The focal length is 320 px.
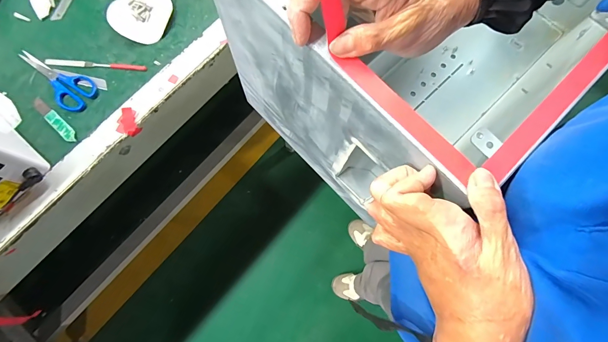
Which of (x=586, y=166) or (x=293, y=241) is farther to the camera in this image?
(x=293, y=241)

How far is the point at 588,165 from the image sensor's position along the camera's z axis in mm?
191

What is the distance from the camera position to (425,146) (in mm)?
220

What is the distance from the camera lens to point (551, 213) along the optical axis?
0.200 meters

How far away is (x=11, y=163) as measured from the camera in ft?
1.449

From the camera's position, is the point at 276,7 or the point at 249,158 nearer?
the point at 276,7

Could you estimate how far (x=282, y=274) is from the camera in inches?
47.25

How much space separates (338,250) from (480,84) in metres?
0.805

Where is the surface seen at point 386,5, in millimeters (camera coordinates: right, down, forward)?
(56, -111, 213)

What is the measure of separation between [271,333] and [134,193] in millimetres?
726

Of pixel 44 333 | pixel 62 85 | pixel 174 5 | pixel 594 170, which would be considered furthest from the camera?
pixel 44 333

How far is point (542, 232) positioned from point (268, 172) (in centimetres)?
106.1

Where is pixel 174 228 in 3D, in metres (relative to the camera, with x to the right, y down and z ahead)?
(-0.463, 0.206, 1.131)

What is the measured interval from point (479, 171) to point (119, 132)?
522mm

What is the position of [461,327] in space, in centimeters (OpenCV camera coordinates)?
(10.3, 10.3, 20.8)

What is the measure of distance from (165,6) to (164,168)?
2.419 ft

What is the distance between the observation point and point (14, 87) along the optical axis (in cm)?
53.4

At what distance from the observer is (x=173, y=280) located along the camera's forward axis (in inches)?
44.87

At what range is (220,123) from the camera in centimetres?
120.1

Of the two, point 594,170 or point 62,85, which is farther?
point 62,85

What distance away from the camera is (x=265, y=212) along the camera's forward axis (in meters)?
1.220

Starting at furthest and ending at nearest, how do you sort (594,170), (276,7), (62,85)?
(62,85) → (276,7) → (594,170)

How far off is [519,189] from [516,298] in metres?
0.073
